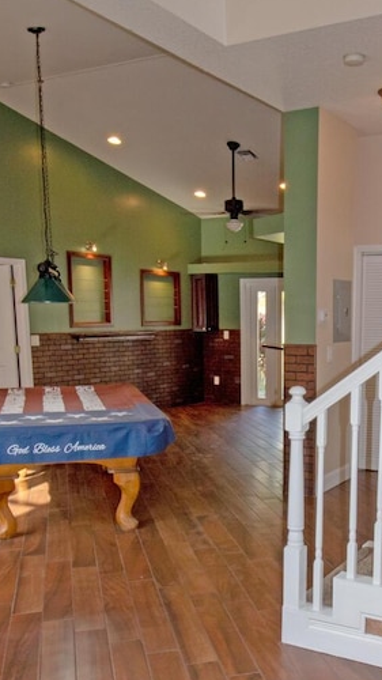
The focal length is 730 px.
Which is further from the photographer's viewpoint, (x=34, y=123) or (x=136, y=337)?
(x=136, y=337)

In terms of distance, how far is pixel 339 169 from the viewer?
5824mm

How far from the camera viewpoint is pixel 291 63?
15.1 feet

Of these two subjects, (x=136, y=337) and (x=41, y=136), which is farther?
(x=136, y=337)

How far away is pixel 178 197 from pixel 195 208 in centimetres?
47

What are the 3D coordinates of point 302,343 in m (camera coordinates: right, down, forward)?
(0.86, 0.04, 5.60)

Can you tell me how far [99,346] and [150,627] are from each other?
21.6 feet

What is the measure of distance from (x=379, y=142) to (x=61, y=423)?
345 centimetres

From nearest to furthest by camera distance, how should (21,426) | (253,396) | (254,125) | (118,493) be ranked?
(21,426)
(118,493)
(254,125)
(253,396)

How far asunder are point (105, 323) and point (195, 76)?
3834 millimetres

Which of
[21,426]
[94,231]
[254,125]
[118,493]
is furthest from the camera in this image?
[94,231]

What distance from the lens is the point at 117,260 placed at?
997cm

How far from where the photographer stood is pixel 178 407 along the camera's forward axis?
11.0m

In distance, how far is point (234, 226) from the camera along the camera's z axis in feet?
27.8

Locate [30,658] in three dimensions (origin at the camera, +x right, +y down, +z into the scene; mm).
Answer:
(-669, 1325, 2925)

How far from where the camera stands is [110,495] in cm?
550

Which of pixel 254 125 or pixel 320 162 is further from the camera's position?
pixel 254 125

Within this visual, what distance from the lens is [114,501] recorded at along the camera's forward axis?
210 inches

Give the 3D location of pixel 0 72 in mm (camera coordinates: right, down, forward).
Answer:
(-1632, -2275, 7084)

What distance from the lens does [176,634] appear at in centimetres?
309

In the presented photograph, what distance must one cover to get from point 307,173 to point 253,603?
338 cm

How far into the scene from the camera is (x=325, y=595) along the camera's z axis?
3.04 meters

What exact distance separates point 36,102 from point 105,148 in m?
1.26
